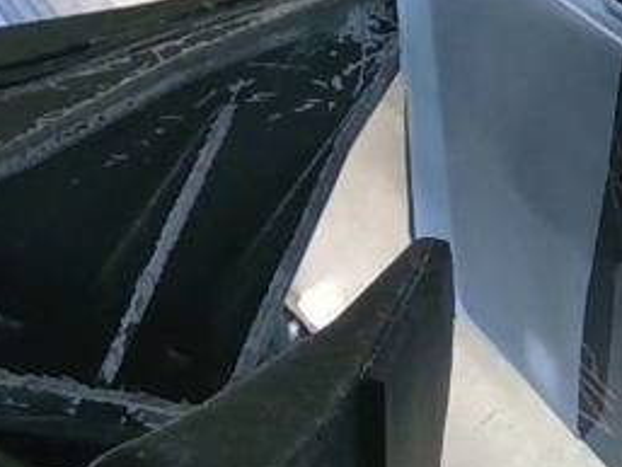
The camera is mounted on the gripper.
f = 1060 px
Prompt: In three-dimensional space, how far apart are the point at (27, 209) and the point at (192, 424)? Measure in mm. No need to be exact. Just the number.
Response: 85

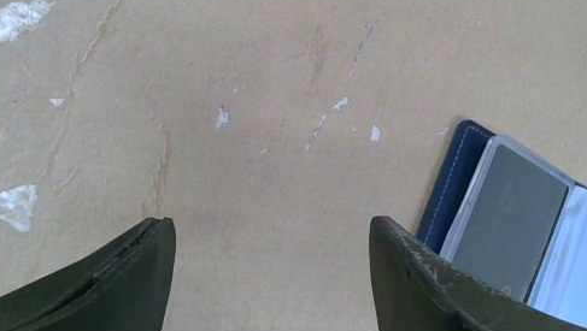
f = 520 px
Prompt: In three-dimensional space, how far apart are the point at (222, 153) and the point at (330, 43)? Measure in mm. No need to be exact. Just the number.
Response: 69

